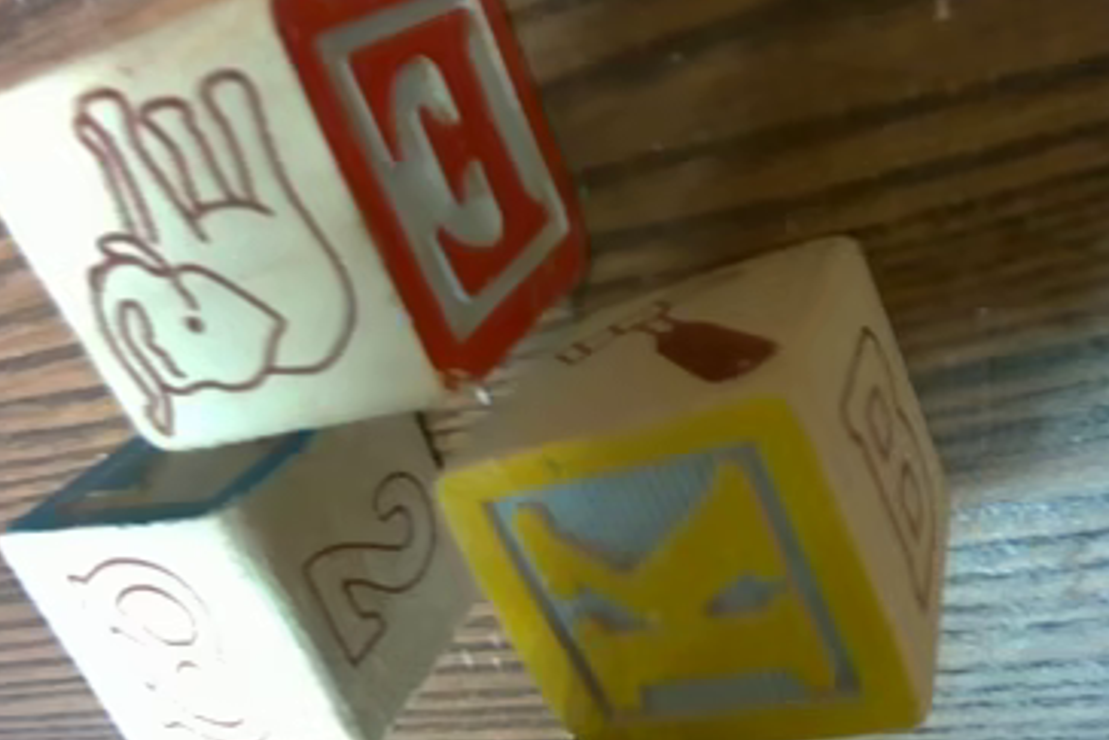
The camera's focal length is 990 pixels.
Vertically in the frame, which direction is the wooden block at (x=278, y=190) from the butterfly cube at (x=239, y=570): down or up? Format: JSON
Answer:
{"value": "up"}
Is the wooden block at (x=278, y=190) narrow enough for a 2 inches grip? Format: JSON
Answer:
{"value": true}
